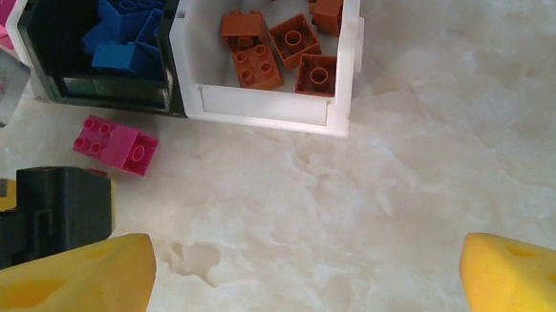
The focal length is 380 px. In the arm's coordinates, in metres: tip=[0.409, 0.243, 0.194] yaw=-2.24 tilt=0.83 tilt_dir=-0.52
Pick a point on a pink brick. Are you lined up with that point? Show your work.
Pink brick: pixel (121, 147)
Spot straight below the gripper: (349, 254)
Offset right in the image ≈ -0.162 m
Offset up in the image ≈ 0.074 m
Image right, in the arm's axes = (cos(yaw), sin(yaw)) = (cos(-2.24), sin(-2.24)) = (-0.620, -0.784)
Image up, in the arm's axes = (-sin(yaw), cos(yaw)) = (0.784, -0.620)
Move = offset right * image right + offset up * image up = -0.162 * (-0.620, -0.784) + 0.074 * (0.784, -0.620) = (0.158, 0.081) m
Target = tip + move = (0.409, 0.243) + (0.158, 0.081) = (0.567, 0.324) m
Distance to move = sqrt(0.158^2 + 0.081^2) = 0.178 m
Lined up (within 0.02 m)? 0.178 >= 0.02, so no
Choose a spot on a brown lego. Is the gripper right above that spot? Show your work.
Brown lego: pixel (293, 37)
Spot straight below the gripper: (349, 254)
Offset right in the image ≈ -0.035 m
Offset up in the image ≈ 0.160 m
Image right, in the arm's axes = (cos(yaw), sin(yaw)) = (cos(-2.24), sin(-2.24)) = (-0.620, -0.784)
Image up, in the arm's axes = (-sin(yaw), cos(yaw)) = (0.784, -0.620)
Move = offset right * image right + offset up * image up = -0.035 * (-0.620, -0.784) + 0.160 * (0.784, -0.620) = (0.147, -0.072) m
Target = tip + move = (0.409, 0.243) + (0.147, -0.072) = (0.556, 0.171) m
Distance to move = sqrt(0.147^2 + (-0.072)^2) = 0.164 m
Lined up (within 0.02 m)? 0.164 >= 0.02, so no
